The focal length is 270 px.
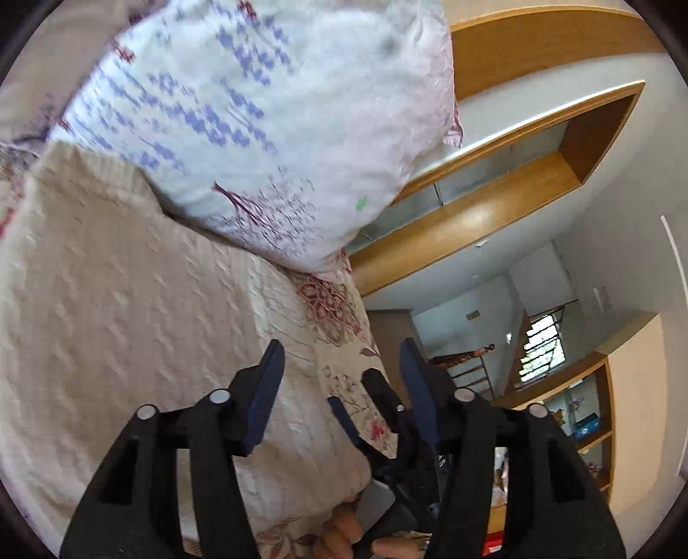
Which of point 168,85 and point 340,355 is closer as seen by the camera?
point 168,85

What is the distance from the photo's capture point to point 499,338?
3.853 metres

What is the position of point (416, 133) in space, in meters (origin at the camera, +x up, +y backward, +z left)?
(0.185, -0.284, -0.092)

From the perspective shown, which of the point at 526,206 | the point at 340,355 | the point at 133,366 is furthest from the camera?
the point at 526,206

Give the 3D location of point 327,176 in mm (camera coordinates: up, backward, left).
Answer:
(101, -243, 14)

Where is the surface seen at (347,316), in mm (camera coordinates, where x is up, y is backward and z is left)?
(-58, -438, -8)

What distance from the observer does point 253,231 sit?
0.792 feet

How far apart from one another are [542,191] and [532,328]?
11.462 ft

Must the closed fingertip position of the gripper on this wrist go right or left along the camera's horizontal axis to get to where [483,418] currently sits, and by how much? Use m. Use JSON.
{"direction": "right", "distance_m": 0.043}

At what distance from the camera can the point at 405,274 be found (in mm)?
1606

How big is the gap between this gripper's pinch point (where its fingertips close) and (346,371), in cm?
25.3

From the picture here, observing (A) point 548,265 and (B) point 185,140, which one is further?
(A) point 548,265

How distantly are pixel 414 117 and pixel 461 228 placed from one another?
1363 millimetres

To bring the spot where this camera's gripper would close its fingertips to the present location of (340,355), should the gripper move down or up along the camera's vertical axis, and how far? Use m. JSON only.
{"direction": "down", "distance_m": 0.072}

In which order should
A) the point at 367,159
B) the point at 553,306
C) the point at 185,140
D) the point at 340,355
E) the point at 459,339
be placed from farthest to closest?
the point at 459,339 → the point at 553,306 → the point at 340,355 → the point at 367,159 → the point at 185,140

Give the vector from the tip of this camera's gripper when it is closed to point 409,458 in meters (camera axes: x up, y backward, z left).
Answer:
(-0.093, -0.025, -0.048)

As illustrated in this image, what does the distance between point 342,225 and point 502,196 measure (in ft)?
4.875

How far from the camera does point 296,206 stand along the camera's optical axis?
24.5 centimetres

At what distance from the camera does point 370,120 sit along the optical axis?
22.4cm

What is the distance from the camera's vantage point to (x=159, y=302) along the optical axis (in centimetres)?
12.3

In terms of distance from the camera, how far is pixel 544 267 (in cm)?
327.3

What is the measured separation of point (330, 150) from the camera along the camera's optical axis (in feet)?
0.730

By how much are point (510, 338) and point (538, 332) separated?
0.575 m

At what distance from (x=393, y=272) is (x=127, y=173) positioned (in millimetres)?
1573

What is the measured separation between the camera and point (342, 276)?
49.6 centimetres

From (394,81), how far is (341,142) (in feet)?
0.296
